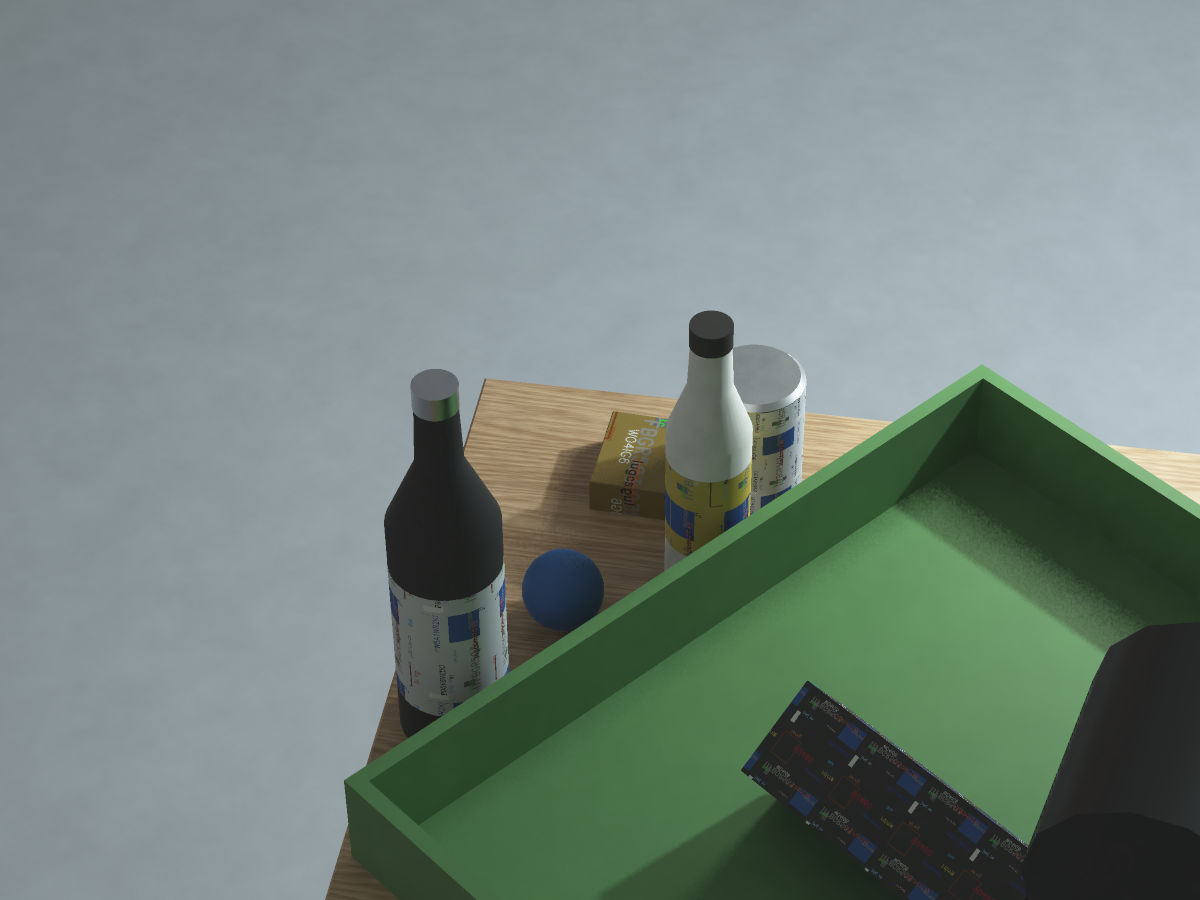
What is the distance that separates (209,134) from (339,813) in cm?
110.8

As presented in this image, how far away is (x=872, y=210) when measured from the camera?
3.42m

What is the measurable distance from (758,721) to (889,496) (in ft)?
0.77

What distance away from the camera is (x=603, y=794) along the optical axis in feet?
6.34

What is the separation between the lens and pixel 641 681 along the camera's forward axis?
6.588 ft

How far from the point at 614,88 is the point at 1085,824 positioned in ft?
8.17

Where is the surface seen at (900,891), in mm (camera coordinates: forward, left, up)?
(1798, -186, -274)

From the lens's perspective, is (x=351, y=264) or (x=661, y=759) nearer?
(x=661, y=759)

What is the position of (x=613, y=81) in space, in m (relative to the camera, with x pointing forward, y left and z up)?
(3.619, -0.017, 0.460)

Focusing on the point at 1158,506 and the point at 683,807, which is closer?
the point at 683,807

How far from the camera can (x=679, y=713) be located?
1.99m

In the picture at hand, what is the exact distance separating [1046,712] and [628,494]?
1.144 feet

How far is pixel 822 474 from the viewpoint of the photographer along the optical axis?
80.95 inches

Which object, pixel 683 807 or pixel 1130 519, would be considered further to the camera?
pixel 1130 519

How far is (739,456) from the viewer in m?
1.99

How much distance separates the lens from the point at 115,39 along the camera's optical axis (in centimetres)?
369.7

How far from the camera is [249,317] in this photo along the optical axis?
328.5 centimetres
